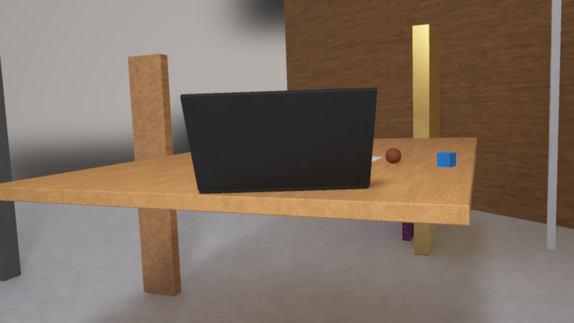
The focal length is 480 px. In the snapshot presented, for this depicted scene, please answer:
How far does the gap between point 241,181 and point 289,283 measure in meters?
1.603

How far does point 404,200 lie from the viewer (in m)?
0.732

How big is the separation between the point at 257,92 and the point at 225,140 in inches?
4.03

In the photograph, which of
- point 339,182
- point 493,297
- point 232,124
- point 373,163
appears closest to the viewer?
point 232,124

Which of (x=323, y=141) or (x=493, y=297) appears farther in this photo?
(x=493, y=297)

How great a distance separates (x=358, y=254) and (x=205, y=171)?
81.85 inches

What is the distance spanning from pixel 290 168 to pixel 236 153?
0.318 ft

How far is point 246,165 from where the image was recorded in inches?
32.21

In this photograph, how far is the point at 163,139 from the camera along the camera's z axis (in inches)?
84.54

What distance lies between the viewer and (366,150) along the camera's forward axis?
79.9 centimetres

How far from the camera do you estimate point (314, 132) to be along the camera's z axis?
77.9cm

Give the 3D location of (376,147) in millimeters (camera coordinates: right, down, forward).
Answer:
(321, -49, 1717)

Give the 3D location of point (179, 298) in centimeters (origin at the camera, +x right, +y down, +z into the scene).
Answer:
(-49.6, 62.8, 219.9)

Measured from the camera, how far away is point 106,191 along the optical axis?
3.030ft

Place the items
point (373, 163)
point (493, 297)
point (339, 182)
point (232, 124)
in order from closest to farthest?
point (232, 124) < point (339, 182) < point (373, 163) < point (493, 297)

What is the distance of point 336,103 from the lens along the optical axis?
0.748 meters

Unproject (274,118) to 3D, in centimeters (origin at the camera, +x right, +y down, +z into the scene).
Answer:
(-2.0, -6.9, 76.3)

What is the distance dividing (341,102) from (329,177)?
148mm

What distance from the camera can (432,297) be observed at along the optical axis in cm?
210.5

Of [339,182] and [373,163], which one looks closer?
[339,182]

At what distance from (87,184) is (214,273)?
1.591 metres

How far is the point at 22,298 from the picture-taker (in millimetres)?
2257
